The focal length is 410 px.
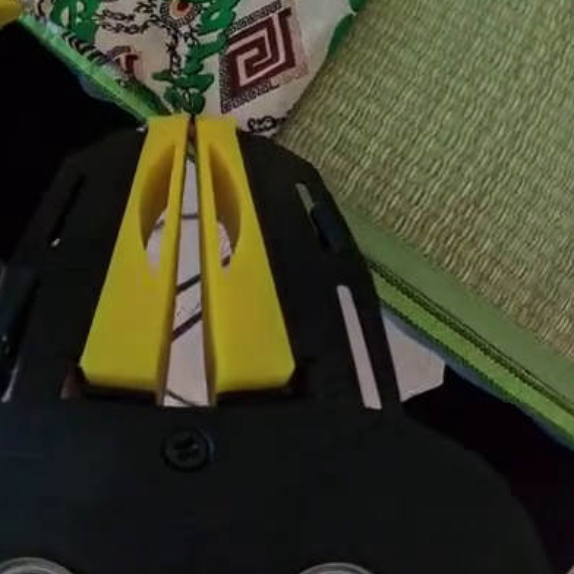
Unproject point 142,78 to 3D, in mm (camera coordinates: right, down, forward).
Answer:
(-103, -149, 256)

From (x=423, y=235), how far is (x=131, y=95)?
22.8 centimetres

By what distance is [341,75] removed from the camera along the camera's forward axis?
0.24m

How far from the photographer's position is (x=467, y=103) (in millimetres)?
228

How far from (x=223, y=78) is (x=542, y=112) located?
0.21 metres

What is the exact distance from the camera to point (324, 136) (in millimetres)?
246

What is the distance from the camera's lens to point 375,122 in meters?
0.24

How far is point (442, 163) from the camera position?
23.8 centimetres

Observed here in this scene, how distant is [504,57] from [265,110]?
0.525 feet

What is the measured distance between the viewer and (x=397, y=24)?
0.732ft

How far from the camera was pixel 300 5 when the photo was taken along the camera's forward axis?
0.22 m

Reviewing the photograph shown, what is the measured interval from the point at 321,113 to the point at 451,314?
15.0 centimetres

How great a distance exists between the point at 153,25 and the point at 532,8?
0.27m

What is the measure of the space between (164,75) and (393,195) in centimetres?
17.8

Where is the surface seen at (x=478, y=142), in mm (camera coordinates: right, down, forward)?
(120, -77, 232)

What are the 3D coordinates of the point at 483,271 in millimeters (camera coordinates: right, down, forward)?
(121, -2, 249)

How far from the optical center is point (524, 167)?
231 mm

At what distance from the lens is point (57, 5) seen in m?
0.24
